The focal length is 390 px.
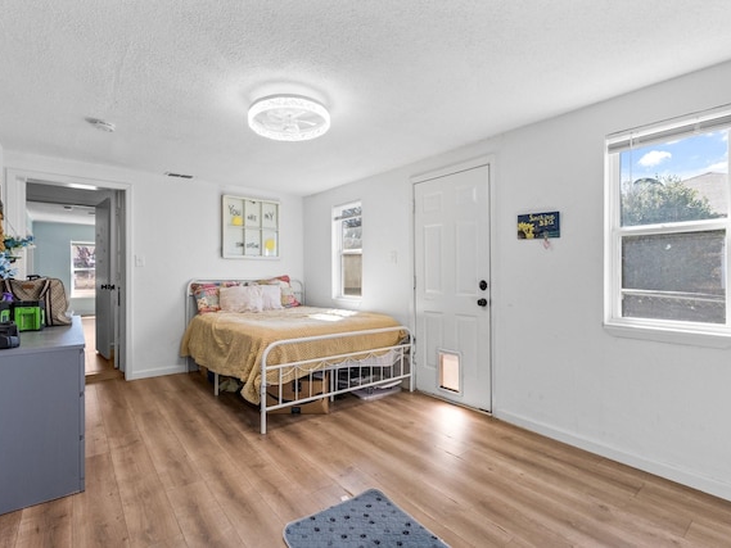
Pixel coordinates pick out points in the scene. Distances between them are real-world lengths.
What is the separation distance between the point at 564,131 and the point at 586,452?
2103 mm

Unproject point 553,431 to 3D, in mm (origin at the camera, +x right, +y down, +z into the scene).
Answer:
(1286, 1087, 2710)

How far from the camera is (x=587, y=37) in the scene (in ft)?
5.89

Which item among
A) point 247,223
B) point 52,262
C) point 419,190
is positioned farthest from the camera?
point 52,262

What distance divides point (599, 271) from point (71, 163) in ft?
14.9

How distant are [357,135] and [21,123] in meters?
2.42

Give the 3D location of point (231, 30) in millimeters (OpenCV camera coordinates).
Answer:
(-591, -1077, 1687)

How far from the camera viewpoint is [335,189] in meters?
4.75

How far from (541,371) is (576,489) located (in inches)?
33.3

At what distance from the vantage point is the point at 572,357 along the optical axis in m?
2.63

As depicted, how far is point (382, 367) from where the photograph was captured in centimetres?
366

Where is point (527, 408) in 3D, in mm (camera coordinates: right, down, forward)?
(1179, 986, 2872)

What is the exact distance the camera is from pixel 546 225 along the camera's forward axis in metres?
2.74

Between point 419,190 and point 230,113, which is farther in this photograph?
point 419,190

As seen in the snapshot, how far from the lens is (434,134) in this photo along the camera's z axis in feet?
9.79

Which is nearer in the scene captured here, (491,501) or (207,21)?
(207,21)

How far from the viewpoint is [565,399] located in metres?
2.66

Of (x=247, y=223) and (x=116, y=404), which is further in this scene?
(x=247, y=223)

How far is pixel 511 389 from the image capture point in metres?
2.97

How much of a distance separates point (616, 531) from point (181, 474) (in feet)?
7.22

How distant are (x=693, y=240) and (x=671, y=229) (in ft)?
0.38

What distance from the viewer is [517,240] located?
2.95 metres

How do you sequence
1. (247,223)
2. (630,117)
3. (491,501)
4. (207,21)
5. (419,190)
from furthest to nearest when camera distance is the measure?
(247,223)
(419,190)
(630,117)
(491,501)
(207,21)
